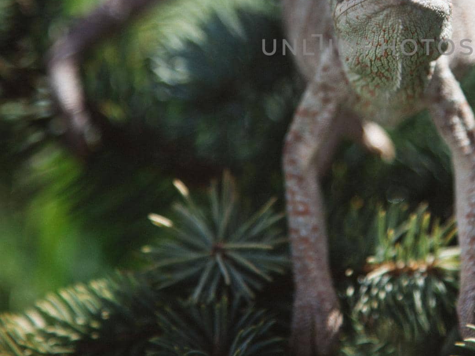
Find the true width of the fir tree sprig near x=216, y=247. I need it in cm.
About 3.4 centimetres.

